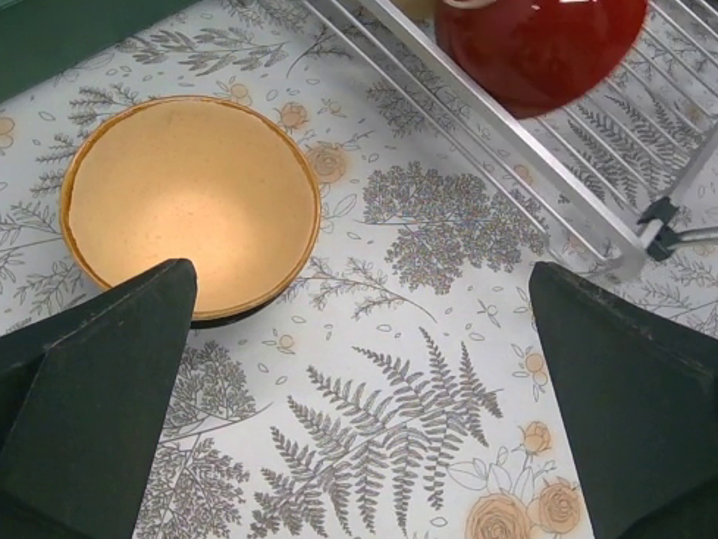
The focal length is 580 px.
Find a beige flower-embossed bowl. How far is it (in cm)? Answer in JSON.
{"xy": [194, 178], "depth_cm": 31.0}
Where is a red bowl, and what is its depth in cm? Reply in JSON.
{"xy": [544, 0], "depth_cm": 27.5}
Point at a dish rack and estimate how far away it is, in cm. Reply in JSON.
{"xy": [599, 171], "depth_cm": 42.8}
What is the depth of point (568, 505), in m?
0.33
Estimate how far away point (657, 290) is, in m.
0.40
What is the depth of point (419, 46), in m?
0.31
